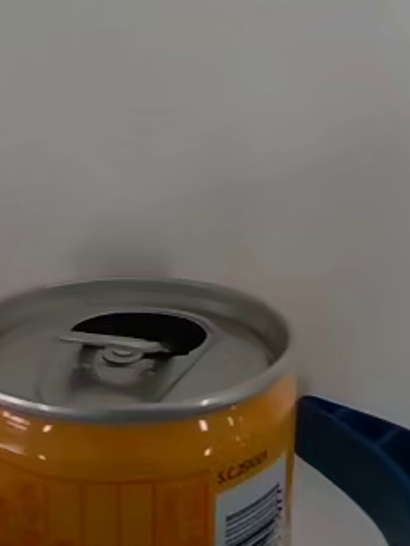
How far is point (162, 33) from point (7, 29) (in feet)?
0.089

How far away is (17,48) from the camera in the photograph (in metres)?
0.112

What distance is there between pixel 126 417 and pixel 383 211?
2.81 inches

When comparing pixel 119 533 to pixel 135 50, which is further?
pixel 135 50

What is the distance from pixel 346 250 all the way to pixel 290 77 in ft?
0.113

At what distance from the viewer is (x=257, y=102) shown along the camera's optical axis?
120 millimetres

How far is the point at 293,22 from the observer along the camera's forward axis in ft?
0.385

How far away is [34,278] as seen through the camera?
0.124m

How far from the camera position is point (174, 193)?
12.3cm

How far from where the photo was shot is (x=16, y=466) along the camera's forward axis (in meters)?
0.083

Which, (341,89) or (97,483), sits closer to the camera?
(97,483)

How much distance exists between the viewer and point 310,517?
14.7 centimetres

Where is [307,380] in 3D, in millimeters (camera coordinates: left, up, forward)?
(-20, -21, 137)

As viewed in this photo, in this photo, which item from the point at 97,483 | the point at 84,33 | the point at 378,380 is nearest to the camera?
the point at 97,483

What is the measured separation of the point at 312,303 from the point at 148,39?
2.30 inches

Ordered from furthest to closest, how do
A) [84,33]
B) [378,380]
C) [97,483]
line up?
[378,380]
[84,33]
[97,483]

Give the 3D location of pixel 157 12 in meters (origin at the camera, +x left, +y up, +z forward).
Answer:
(0.008, 0.046, 0.114)

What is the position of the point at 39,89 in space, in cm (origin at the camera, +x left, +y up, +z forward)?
(2.9, 3.3, 11.5)

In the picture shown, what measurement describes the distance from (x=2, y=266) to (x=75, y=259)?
0.014 m

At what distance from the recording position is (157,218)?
124 mm

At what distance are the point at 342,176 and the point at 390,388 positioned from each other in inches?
1.75

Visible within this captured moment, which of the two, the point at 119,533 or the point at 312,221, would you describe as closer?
the point at 119,533

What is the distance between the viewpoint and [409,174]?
0.420 feet
